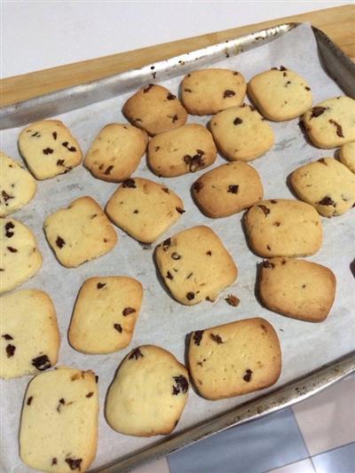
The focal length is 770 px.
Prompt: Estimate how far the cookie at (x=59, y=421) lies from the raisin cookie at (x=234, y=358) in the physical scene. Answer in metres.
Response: About 0.108 metres.

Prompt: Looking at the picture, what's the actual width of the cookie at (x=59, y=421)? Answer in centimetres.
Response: About 4.4 centimetres.

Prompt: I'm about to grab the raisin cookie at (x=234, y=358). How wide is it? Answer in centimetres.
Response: About 4.3 centimetres.

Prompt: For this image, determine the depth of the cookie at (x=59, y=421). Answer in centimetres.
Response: About 44.3 centimetres.

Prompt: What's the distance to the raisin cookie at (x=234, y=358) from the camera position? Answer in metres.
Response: About 0.454 metres.

